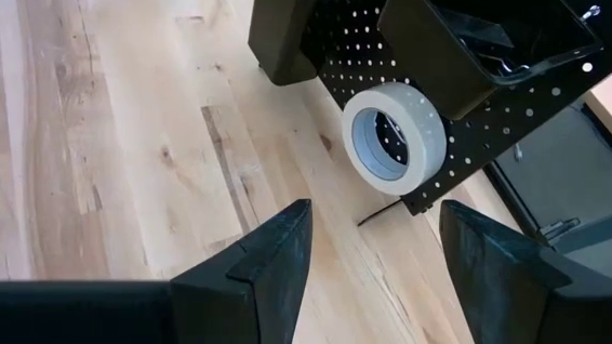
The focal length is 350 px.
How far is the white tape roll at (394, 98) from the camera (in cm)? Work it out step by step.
True size ≈ 10.9 cm
Opposite edges: (370, 88), (418, 185)
Apparent size = √((418 − 370)² + (185 − 88)²) = 108 px
Distance = focal length × true size / apparent size = 350 × 10.9 / 108 = 35.3 cm
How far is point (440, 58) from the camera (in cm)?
18.8
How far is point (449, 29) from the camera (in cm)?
17.7
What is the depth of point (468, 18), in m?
0.245
